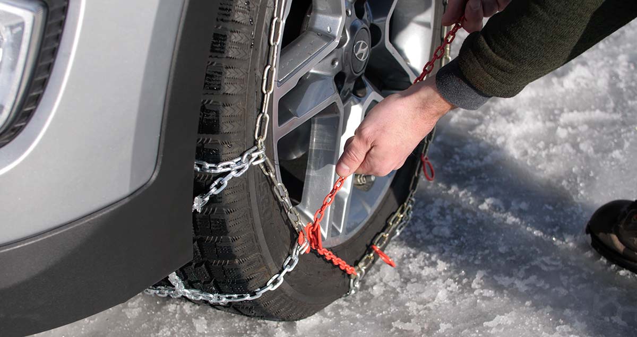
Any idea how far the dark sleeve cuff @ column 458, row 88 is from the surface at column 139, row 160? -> 36.0 cm.
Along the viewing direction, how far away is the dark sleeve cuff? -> 108.4 cm.
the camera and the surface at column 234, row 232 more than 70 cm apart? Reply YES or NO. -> YES.
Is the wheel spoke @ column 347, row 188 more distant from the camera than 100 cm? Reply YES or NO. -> YES.
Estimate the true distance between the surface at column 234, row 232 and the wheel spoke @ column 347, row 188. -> 27.5 cm.
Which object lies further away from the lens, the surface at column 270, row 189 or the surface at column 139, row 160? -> The surface at column 270, row 189.
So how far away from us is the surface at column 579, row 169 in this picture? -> 158.9 cm.
